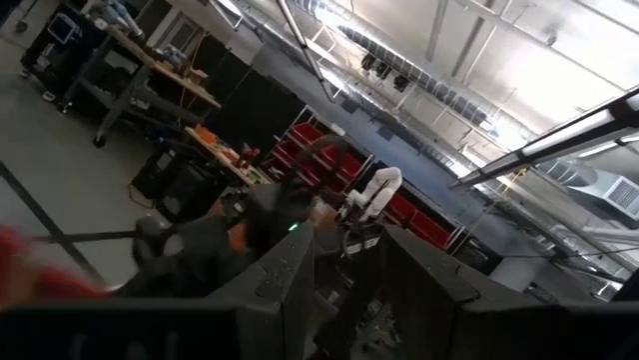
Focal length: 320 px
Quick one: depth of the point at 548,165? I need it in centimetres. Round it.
332
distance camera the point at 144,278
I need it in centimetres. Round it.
29
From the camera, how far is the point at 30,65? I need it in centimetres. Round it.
335
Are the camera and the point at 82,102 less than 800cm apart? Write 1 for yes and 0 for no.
1
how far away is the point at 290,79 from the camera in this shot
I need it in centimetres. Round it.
497
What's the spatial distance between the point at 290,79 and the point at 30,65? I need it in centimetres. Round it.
305
